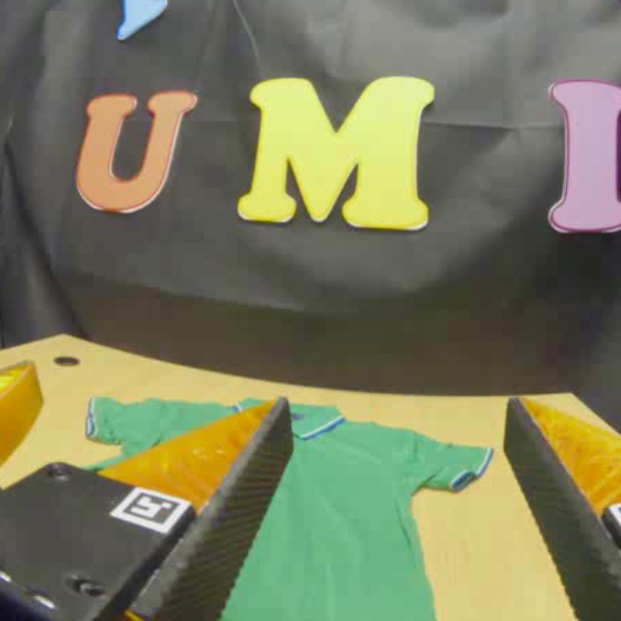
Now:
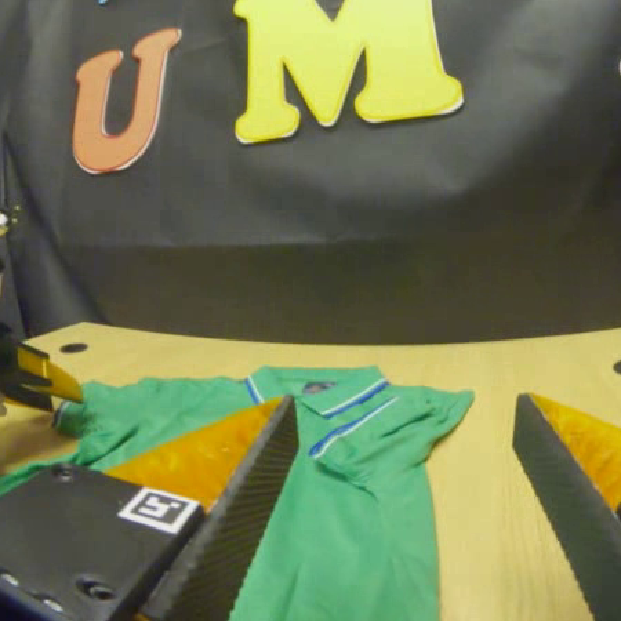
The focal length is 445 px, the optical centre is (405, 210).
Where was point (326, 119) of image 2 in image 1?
[317, 215]
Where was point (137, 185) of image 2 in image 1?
[139, 230]
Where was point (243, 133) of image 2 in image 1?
[245, 210]
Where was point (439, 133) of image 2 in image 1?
[405, 243]
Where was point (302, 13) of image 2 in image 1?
[311, 118]
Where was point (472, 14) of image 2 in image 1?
[448, 149]
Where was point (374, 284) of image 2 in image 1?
[335, 346]
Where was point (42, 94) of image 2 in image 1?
[49, 116]
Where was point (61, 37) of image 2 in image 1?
[75, 61]
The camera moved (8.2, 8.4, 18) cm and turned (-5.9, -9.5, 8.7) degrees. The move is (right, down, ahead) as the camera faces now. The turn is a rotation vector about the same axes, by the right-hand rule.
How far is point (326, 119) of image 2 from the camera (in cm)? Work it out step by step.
Match in image 1: (317, 215)
Lens distortion: too large to triangulate
Depth ≈ 59.3 cm
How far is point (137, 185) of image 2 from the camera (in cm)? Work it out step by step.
Match in image 1: (139, 230)
Lens distortion: too large to triangulate
Depth ≈ 66.6 cm
